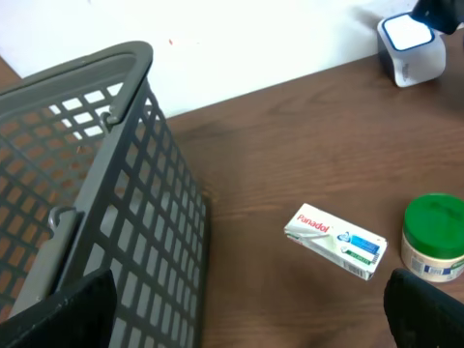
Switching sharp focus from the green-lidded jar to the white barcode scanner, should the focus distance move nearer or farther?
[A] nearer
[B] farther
B
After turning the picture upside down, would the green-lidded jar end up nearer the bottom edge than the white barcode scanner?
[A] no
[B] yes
A
